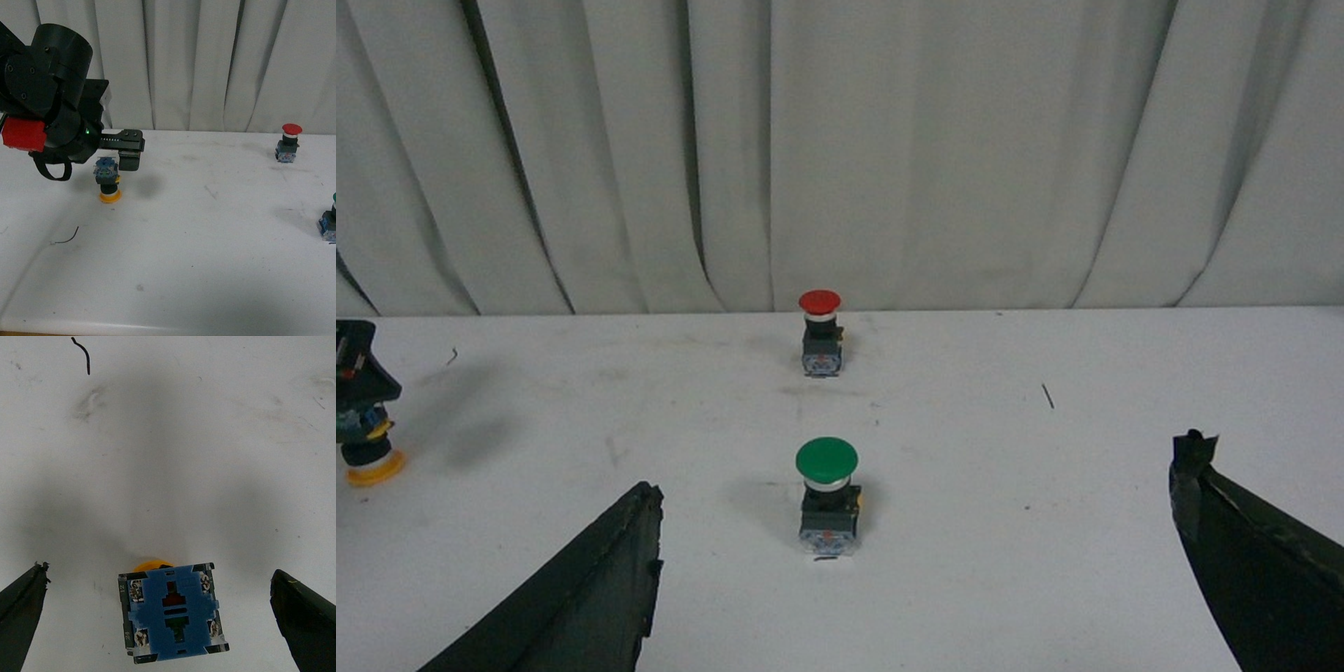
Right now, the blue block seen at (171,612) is 1.7 cm from the gripper tips.
